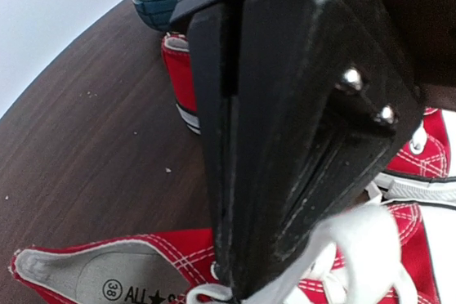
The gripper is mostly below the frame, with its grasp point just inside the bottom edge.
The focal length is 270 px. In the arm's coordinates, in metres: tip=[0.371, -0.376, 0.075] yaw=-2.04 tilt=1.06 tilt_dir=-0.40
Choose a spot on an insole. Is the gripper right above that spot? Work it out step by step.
Insole: at (117, 282)
Spot straight below the gripper: (243, 294)
Error right in the image ≈ -0.066 m
Error up in the image ≈ 0.005 m
Image right, in the arm's axes = (cos(yaw), sin(yaw)) = (cos(-2.04), sin(-2.04)) = (-0.452, -0.892)
Image up, in the arm's axes = (-sin(yaw), cos(yaw)) = (0.892, -0.452)
Move = error right × image right + error up × image up = -0.066 × (-0.452, -0.892) + 0.005 × (0.892, -0.452) = (0.034, 0.057) m
Target = tip + move = (0.371, -0.376) + (0.034, 0.057) = (0.405, -0.319) m
Length of the move = √(0.034² + 0.057²) = 0.066 m
Lined up (within 0.02 m)? 0.066 ≥ 0.02, so no
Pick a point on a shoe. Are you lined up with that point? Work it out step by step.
Shoe: at (446, 164)
Spot straight below the gripper: (243, 294)
Error right in the image ≈ 0.120 m
Error up in the image ≈ 0.061 m
Image right, in the arm's axes = (cos(yaw), sin(yaw)) = (cos(-2.04), sin(-2.04)) = (-0.452, -0.892)
Image up, in the arm's axes = (-sin(yaw), cos(yaw)) = (0.892, -0.452)
Move = error right × image right + error up × image up = 0.120 × (-0.452, -0.892) + 0.061 × (0.892, -0.452) = (0.000, -0.135) m
Target = tip + move = (0.371, -0.376) + (0.000, -0.135) = (0.371, -0.511) m
Length of the move = √(0.000² + (-0.135)²) = 0.135 m
Lined up (within 0.02 m)? 0.135 ≥ 0.02, so no
